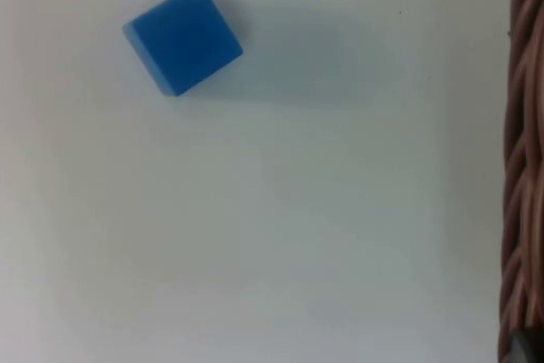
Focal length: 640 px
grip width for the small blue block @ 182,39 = 34 mm
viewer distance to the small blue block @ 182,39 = 237 mm
